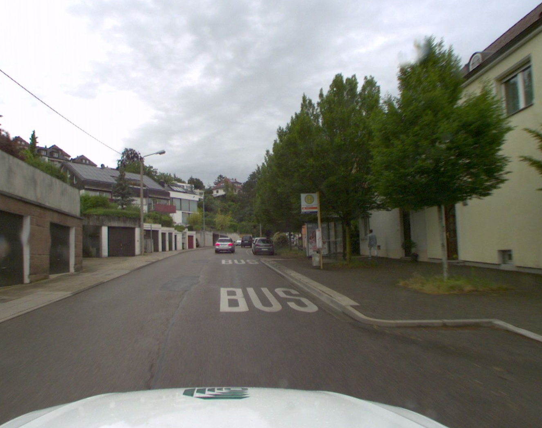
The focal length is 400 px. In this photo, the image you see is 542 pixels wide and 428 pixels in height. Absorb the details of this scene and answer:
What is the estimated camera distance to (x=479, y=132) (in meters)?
10.9

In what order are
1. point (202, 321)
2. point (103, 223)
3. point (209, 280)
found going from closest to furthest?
1. point (202, 321)
2. point (209, 280)
3. point (103, 223)

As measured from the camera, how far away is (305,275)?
1398cm

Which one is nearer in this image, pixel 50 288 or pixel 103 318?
pixel 103 318

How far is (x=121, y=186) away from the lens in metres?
53.2

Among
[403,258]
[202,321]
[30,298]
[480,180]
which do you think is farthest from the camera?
[403,258]

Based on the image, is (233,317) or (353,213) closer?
(233,317)

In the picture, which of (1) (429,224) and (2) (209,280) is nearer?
(2) (209,280)

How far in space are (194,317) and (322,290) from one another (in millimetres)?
4310

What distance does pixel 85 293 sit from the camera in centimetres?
1047

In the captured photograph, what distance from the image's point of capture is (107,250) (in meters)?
28.9

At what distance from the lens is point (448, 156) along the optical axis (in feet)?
35.1

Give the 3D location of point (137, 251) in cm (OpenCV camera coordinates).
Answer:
(-1099, 303, 3085)

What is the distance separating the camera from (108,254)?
2880cm

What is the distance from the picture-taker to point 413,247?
66.8 ft

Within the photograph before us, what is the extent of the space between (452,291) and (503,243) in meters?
5.20

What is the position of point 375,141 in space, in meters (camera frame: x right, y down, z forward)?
(2.99, -2.11, 12.76)

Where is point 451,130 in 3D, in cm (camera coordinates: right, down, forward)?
(423, -196, 1058)

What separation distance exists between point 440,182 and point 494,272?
14.9ft

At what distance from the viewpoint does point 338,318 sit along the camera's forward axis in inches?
302

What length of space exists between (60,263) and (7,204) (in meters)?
4.87

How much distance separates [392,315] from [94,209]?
27219mm

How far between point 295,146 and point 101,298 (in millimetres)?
11139
